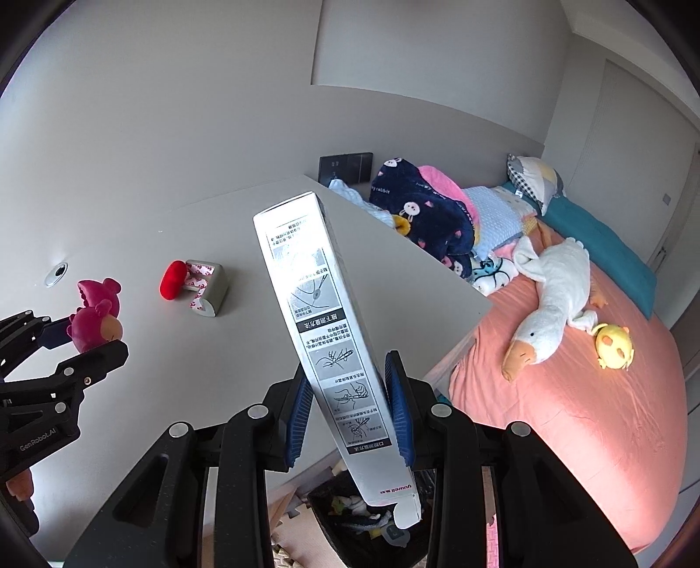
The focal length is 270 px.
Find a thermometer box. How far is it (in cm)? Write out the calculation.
Location: (297, 243)
Edge pixels: (307, 377), (370, 355)
Span in the image = sqrt((370 - 307)^2 + (377 - 355)^2) = 67 px
Physical span ≈ 2.5 cm
Distance from the camera = focal length * physical span / span in the image = 270 * 2.5 / 67 = 10.1 cm
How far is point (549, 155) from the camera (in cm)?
182.6
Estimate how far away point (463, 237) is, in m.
0.56
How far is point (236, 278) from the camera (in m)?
0.32
